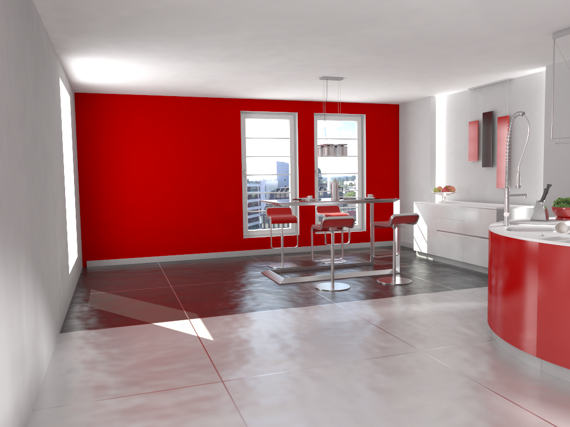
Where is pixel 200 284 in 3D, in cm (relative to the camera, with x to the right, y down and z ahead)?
(-105, 88, 608)

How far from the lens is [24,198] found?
2.85m

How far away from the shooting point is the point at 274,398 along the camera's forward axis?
2.93 meters

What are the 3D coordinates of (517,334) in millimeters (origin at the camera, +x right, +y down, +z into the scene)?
(1618, 847, 3436)

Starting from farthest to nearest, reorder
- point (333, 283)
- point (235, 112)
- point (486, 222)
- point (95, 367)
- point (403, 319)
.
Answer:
point (235, 112) → point (486, 222) → point (333, 283) → point (403, 319) → point (95, 367)

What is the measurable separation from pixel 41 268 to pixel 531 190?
5875mm

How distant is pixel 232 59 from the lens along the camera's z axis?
17.6 feet

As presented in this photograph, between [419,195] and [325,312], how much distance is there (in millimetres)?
4423

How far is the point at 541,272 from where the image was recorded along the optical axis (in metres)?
3.20

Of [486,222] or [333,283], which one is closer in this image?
[333,283]

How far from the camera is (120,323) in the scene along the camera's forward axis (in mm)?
4518

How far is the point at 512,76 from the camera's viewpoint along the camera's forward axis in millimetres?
6599

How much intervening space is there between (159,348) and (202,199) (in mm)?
4356

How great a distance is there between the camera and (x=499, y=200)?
7.07 meters

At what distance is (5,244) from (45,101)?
2.08 meters

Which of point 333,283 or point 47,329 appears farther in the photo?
point 333,283

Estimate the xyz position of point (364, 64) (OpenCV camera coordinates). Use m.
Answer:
(0.93, -1.73, 5.75)

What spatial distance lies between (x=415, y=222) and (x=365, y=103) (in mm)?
3526

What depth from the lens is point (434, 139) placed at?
8.22 metres

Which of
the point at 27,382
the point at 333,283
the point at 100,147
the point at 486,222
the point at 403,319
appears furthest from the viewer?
the point at 100,147

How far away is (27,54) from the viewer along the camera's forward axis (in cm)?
319

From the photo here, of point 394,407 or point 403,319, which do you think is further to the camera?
point 403,319

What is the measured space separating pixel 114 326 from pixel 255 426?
228cm
